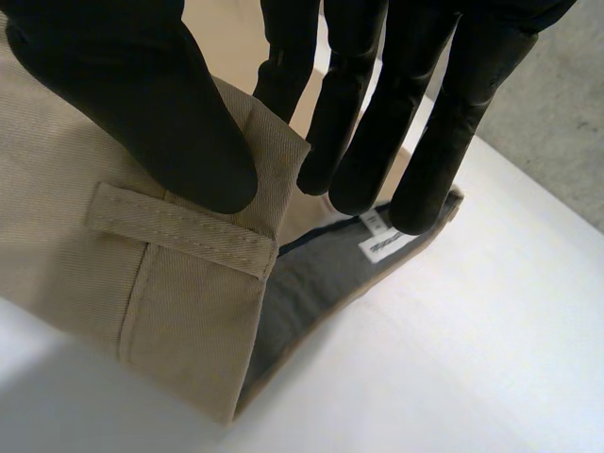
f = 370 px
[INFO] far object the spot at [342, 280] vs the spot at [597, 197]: The spot at [597, 197]
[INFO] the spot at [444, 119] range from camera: 114 mm
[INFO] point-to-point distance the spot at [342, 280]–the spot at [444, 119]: 129 mm
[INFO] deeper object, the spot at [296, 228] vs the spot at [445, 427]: The spot at [296, 228]
